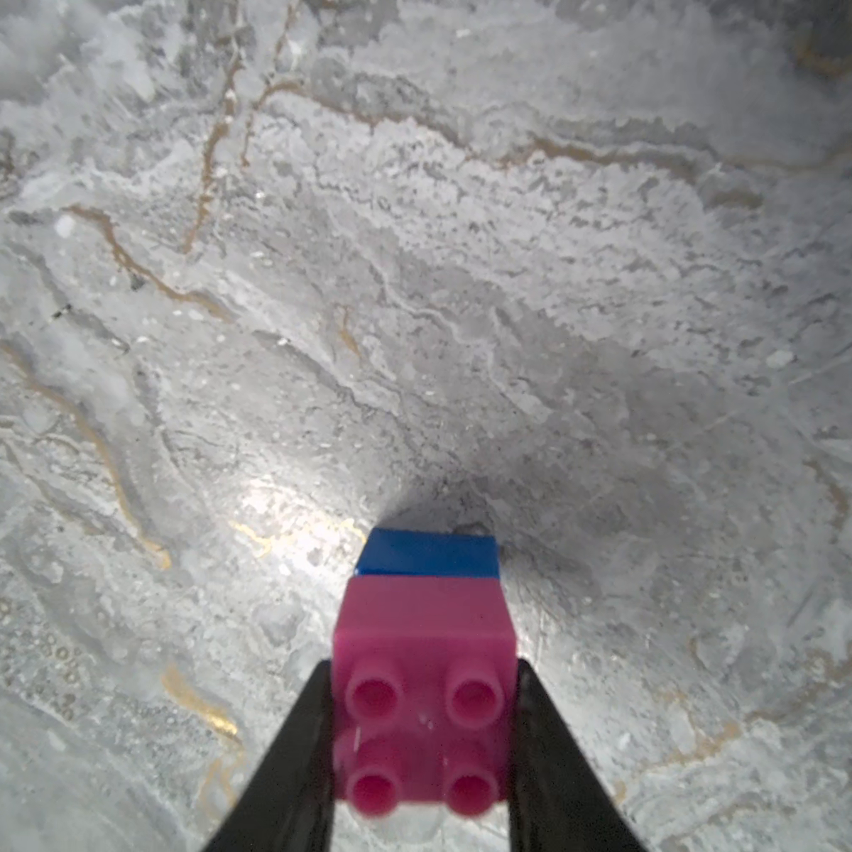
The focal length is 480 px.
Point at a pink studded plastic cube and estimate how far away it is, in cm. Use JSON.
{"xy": [423, 664], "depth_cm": 7.8}
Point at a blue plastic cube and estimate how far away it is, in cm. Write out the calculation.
Position in the image: (427, 552)
Endpoints: (362, 551), (498, 554)
Apparent span = sqrt((498 - 362)^2 + (554 - 551)^2) = 136 px
Actual span ≈ 3.0 cm
Distance from the camera = focal length * actual span / apparent span = 480 * 3.0 / 136 = 10.6 cm
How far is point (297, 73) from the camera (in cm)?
10.0
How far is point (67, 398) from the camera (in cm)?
11.7
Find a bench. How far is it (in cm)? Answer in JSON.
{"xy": [61, 370], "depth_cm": 11.6}
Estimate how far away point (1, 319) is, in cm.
11.6
